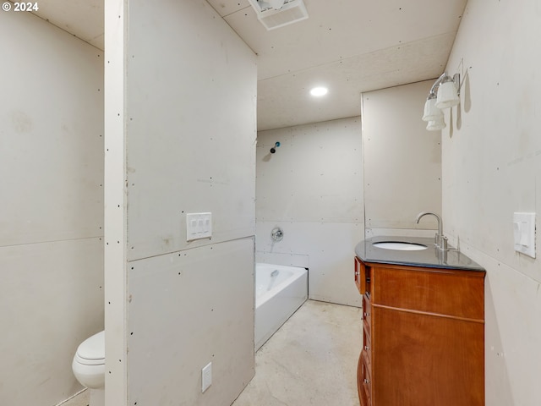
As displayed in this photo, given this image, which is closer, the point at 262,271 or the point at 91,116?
the point at 91,116

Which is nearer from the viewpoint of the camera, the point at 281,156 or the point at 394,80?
the point at 394,80

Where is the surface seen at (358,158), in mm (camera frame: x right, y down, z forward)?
(1104, -555, 3082)

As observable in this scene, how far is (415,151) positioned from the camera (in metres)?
2.32

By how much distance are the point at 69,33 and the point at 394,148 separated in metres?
2.70

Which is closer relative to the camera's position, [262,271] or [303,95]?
[303,95]

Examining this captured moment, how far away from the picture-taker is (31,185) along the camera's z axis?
4.78 ft

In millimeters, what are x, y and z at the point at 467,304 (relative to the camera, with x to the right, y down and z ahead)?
(923, 477, 1153)

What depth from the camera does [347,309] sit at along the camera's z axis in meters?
2.99

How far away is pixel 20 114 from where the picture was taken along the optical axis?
1412 millimetres

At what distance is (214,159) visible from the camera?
1399 mm

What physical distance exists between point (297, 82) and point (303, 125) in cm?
114

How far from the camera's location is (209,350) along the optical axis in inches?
53.4

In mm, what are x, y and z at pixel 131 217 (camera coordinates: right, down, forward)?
(-543, 58, 963)

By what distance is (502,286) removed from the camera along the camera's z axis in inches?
36.4

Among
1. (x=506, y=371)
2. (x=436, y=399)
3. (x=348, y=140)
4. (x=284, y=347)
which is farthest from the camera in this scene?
(x=348, y=140)

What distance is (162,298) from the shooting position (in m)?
1.09

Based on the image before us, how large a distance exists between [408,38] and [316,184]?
6.15ft

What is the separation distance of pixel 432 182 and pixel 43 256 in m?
3.01

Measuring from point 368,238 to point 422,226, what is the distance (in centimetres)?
49

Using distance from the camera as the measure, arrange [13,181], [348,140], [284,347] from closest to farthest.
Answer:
[13,181]
[284,347]
[348,140]

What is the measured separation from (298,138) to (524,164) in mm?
2803

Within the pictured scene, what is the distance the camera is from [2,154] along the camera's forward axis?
4.41 ft
